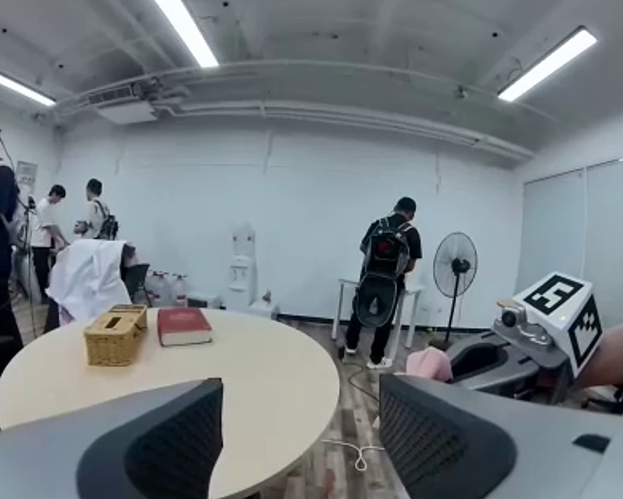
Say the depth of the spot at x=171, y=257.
Approximately 325.7 cm.
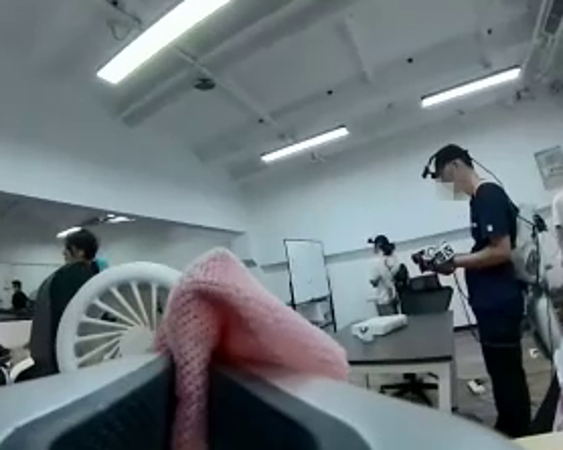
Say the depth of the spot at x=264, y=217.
Approximately 565.1 cm.
